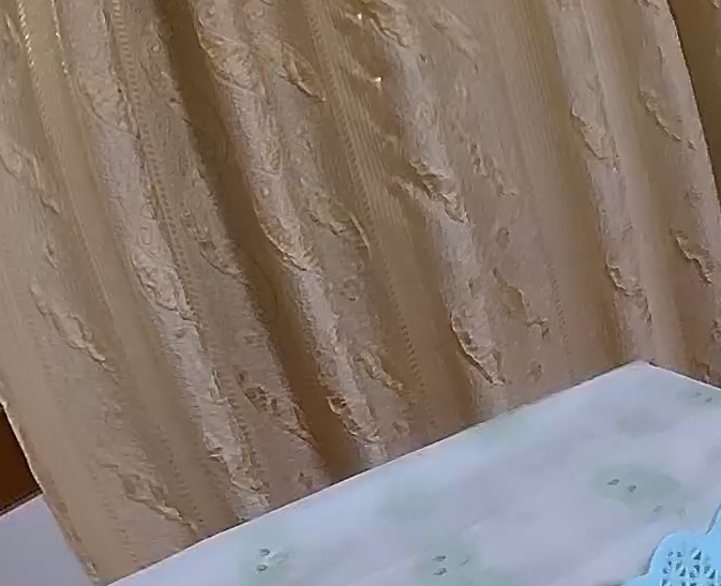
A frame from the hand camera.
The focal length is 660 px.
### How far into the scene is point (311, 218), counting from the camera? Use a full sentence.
From where the picture was taken, point (311, 218) is about 77.7 centimetres away.

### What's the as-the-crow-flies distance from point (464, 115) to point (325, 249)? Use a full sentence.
The direct distance between point (464, 115) and point (325, 249) works out to 23.4 centimetres.

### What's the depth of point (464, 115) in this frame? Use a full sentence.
In camera coordinates, point (464, 115) has a depth of 79.0 centimetres.

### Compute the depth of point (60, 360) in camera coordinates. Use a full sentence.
Along the camera's viewing axis, point (60, 360) is 68.0 centimetres out.

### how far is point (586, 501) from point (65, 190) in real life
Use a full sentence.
The Euclidean distance from point (65, 190) to point (586, 501) measures 58.3 centimetres.

